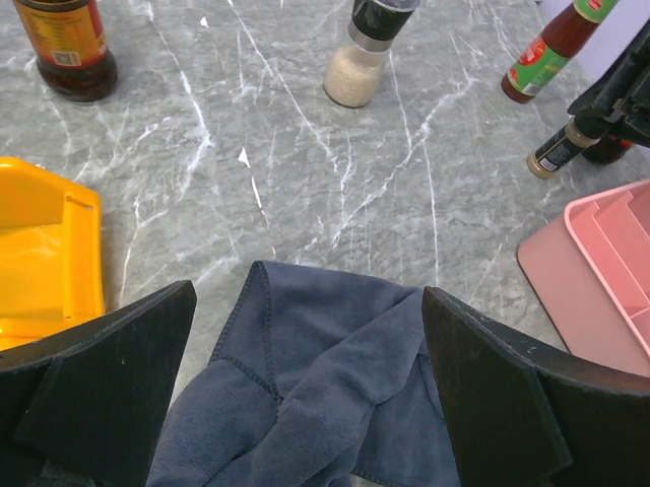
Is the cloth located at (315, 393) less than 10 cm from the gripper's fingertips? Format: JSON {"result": false}
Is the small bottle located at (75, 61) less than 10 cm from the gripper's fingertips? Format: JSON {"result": false}
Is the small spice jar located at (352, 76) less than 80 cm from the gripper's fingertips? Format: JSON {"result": true}
